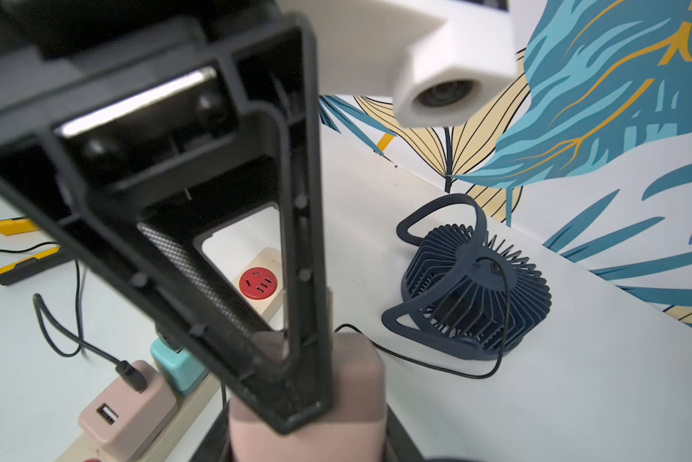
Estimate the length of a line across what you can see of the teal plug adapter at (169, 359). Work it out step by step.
Real size ≈ 4.3 cm
Edge pixels: (152, 343), (198, 385)
Size in pixels = √((198 − 152)² + (385 − 343)²) = 62 px
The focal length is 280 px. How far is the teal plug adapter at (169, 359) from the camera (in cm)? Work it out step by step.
Depth = focal length × real size ÷ size in pixels = 280 × 4.3 ÷ 62 = 19.4 cm
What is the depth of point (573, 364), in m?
0.303
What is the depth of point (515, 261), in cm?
29.9
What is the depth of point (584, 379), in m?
0.292
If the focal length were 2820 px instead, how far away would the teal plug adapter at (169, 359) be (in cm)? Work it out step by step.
Depth = focal length × real size ÷ size in pixels = 2820 × 4.3 ÷ 62 = 195.6 cm
